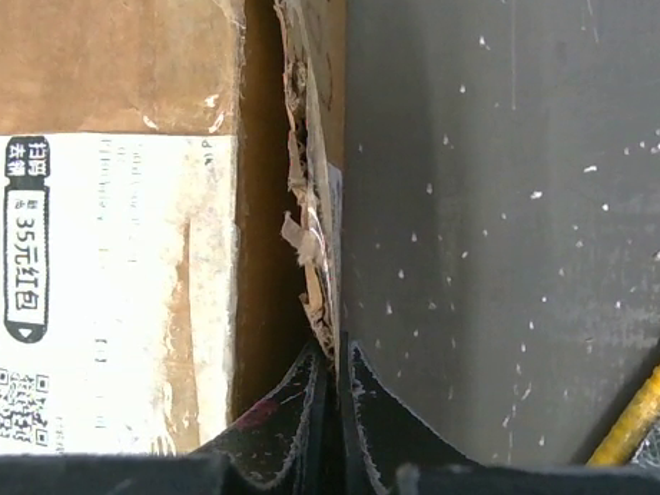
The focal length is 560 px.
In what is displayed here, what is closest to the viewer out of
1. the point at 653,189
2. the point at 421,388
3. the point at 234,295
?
the point at 234,295

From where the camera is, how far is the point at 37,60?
0.123m

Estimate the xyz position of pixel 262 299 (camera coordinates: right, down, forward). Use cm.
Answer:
(-1.4, 1.1, 12.1)

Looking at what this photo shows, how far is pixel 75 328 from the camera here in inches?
4.76

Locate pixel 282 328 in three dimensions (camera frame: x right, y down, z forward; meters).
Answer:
(-0.011, 0.019, 0.131)

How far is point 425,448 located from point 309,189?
58 mm

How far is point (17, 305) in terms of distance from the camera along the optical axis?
0.125 meters

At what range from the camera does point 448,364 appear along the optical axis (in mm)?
169

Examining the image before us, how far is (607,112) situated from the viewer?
0.153 metres

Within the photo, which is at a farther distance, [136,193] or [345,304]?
[345,304]

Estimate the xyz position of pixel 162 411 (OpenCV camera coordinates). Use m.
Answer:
(-0.035, 0.034, 0.116)

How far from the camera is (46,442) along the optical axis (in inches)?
4.86

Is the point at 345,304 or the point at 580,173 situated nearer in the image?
the point at 580,173

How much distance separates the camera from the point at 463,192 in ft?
0.548

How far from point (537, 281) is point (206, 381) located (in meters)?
0.099

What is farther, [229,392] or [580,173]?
[580,173]

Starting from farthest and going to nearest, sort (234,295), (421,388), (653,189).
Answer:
(421,388) > (653,189) > (234,295)

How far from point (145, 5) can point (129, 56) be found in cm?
1.1

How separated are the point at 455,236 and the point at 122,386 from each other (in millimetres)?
101

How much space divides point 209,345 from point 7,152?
2.47 inches

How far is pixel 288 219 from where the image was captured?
0.408ft

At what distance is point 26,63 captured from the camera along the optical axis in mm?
124

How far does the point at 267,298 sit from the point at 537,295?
83mm
